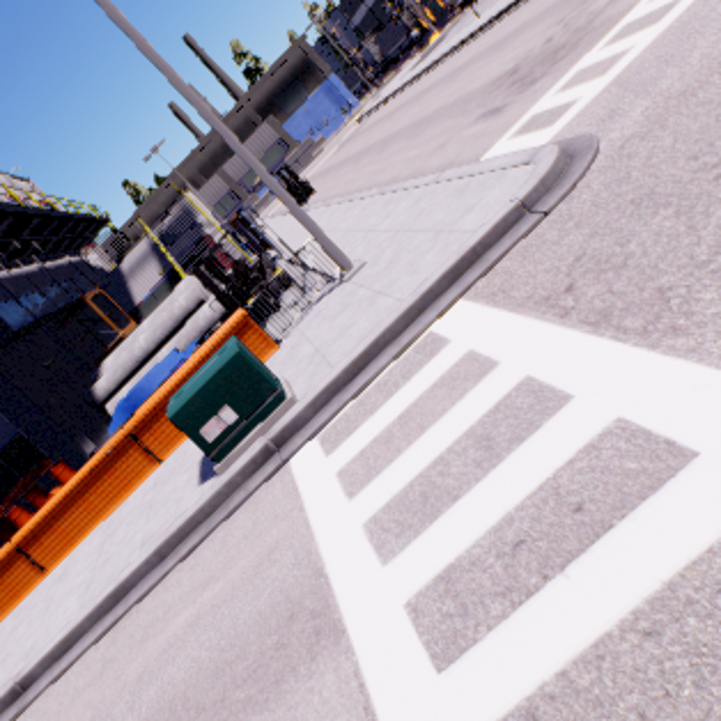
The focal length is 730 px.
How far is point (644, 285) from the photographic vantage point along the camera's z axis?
246 inches

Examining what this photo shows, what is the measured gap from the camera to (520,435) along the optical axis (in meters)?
5.74

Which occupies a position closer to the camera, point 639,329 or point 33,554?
point 639,329

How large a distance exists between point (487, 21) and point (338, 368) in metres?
30.9

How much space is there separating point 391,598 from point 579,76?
37.3ft

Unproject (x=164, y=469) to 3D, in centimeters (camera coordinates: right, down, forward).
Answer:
(-366, 205, 1306)

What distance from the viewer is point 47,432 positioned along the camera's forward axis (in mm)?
20779

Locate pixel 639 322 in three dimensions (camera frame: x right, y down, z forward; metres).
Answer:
(1.98, -0.23, 5.85)

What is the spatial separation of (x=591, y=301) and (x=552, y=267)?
4.32ft

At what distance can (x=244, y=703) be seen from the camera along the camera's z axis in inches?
212

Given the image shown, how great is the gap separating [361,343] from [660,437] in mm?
5458

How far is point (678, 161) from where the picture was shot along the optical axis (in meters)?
7.74

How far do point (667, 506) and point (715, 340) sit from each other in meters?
1.38

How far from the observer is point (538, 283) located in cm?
785

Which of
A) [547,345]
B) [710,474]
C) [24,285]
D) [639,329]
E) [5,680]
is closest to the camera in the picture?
[710,474]

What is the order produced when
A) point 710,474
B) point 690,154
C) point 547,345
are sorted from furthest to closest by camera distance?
1. point 690,154
2. point 547,345
3. point 710,474

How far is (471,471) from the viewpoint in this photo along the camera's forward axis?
19.0 ft

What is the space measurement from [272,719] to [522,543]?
2153mm

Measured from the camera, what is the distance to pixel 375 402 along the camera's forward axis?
28.0 feet

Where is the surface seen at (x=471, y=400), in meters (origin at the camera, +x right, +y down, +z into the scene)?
(0.94, 0.40, 6.80)

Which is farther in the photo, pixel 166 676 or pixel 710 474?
pixel 166 676

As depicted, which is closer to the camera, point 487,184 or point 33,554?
point 487,184

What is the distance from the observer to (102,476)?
44.3 feet
